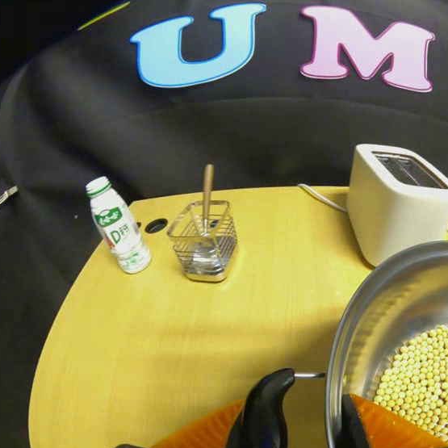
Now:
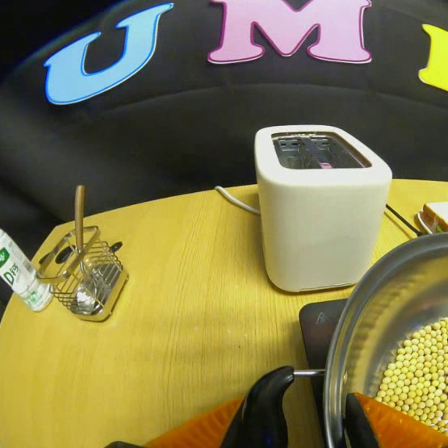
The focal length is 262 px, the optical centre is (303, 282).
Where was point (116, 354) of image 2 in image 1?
[235, 310]
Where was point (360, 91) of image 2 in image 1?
[420, 116]
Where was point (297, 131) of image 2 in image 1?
[386, 151]
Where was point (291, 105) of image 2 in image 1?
[365, 123]
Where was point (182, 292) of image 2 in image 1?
[293, 265]
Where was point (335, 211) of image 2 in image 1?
[427, 216]
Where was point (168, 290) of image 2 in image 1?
[280, 262]
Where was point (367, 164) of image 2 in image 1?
[444, 186]
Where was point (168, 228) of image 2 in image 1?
[266, 215]
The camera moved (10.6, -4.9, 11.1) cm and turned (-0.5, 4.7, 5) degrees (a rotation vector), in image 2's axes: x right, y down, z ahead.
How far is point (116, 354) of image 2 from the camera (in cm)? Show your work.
Same point in image 1: (235, 310)
Lens distortion: too large to triangulate
Estimated depth: about 24.9 cm
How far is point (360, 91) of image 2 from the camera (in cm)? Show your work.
Same point in image 1: (420, 116)
Lens distortion: too large to triangulate
Estimated depth: about 44.9 cm
